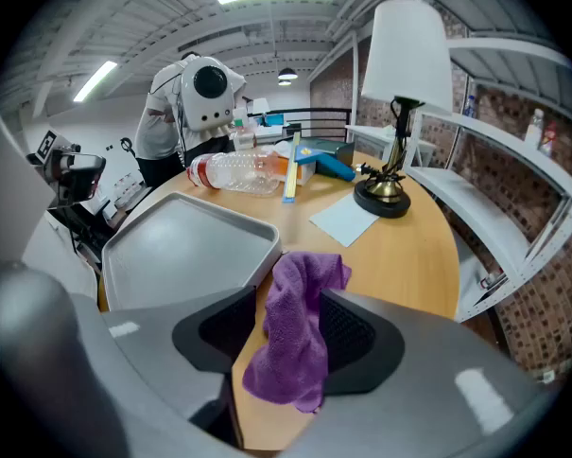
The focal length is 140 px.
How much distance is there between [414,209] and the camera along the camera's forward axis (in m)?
0.248

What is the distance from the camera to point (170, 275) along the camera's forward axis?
0.604ft

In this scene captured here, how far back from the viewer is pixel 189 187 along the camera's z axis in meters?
0.439

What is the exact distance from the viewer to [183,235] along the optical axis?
0.809 feet

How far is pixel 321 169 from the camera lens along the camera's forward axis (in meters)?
0.382

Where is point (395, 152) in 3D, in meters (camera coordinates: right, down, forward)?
(0.203, -0.140, 0.203)

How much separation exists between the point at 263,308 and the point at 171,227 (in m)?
0.267

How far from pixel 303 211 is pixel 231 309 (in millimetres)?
226

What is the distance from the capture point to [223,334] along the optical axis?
7.4 centimetres

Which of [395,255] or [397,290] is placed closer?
[397,290]

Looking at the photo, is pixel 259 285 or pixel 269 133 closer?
pixel 259 285

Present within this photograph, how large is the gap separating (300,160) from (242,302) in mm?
296

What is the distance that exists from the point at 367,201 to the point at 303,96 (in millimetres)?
5853

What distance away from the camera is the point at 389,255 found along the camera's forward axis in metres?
0.187

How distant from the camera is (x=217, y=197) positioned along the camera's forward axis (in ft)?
1.178

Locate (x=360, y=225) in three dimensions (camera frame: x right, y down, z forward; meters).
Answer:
(0.132, -0.005, 0.234)

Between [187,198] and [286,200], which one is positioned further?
[187,198]

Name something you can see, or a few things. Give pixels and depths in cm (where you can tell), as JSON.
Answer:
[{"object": "cloth", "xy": [296, 332]}, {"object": "tray", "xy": [187, 247], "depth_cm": 22.3}]
